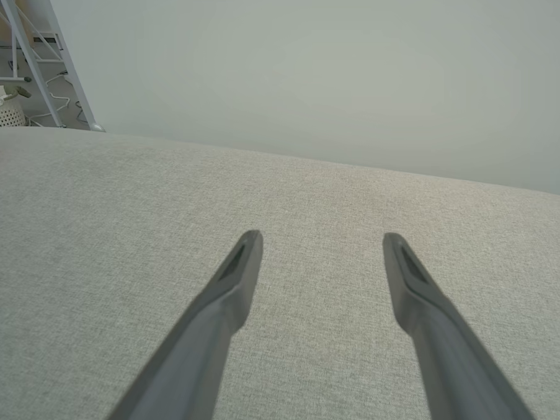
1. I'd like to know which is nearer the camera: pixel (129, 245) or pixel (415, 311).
pixel (415, 311)
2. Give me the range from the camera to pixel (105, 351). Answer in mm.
220
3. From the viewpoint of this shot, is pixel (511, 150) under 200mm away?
No
